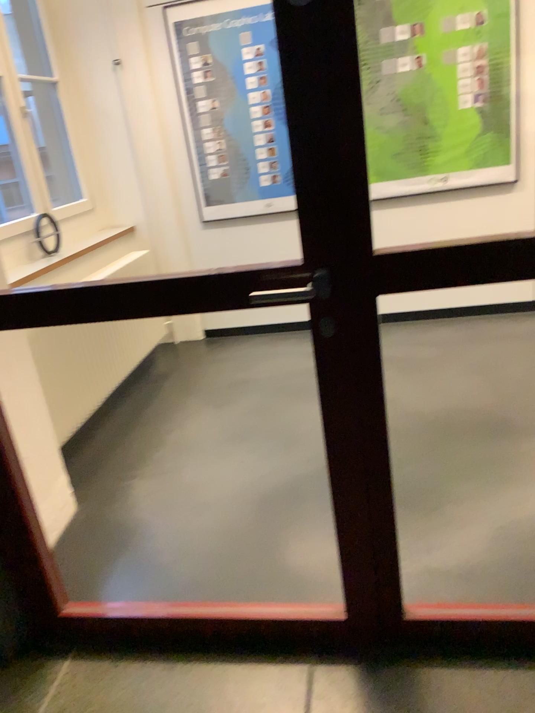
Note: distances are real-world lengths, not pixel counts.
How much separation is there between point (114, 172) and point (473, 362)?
2586 millimetres

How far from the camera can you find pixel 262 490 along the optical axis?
2441mm

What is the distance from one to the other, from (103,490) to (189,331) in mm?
1961

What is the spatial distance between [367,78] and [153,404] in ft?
7.53

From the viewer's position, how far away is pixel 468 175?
3.63 meters

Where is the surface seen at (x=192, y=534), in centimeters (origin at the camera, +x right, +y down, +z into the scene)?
(-28, 70, 222)

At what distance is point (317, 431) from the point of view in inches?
111

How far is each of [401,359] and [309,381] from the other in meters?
0.58

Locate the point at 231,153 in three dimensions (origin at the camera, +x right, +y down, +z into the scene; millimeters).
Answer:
(-225, -1258, 3803)

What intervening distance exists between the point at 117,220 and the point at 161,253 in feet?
1.22

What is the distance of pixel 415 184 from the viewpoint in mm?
3689

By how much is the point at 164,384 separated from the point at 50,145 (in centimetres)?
181

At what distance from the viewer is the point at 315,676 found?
158cm

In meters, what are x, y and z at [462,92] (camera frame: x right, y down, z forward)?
(1.15, -1.51, 3.47)

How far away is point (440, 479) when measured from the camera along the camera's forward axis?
7.64ft

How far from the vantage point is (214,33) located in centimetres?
356

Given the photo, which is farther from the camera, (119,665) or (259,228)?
(259,228)

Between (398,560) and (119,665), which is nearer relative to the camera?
(119,665)

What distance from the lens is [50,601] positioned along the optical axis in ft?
5.77

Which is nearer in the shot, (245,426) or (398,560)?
(398,560)

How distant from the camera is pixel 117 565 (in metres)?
2.12

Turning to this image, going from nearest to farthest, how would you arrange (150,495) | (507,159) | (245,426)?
(150,495) < (245,426) < (507,159)

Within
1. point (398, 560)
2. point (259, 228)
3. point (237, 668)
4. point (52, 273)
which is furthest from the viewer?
point (259, 228)
